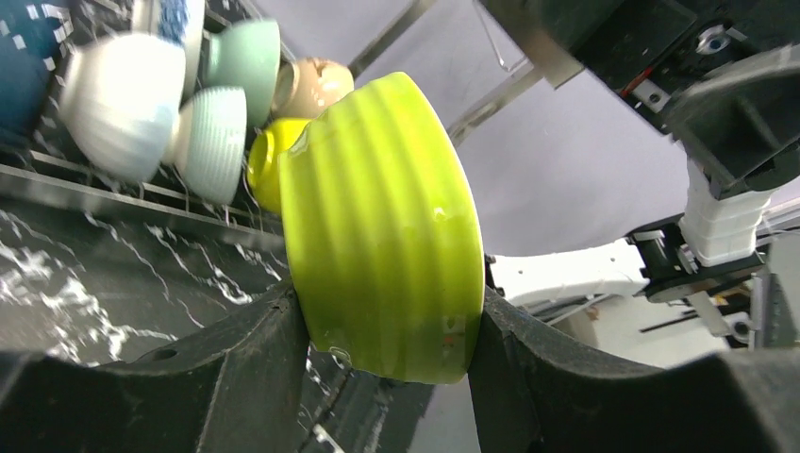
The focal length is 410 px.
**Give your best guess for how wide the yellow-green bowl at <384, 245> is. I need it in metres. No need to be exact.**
0.05 metres

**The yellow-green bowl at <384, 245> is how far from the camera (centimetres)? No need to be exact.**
10 centimetres

